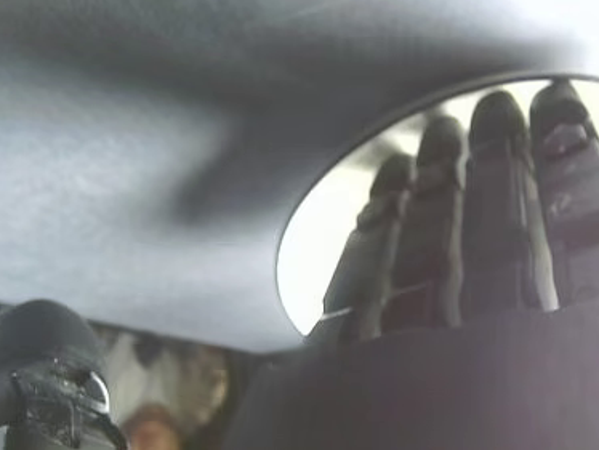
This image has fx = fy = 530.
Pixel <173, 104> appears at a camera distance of 16.9 centimetres.
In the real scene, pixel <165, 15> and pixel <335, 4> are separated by 4.3 centimetres, point to point.
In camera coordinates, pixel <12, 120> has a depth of 16.8 centimetres.
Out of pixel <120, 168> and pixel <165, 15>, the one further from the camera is pixel <120, 168>.
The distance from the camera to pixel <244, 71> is 15.9 centimetres.
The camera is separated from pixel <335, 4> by 14.0 centimetres.
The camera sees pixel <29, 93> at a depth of 15.8 centimetres.
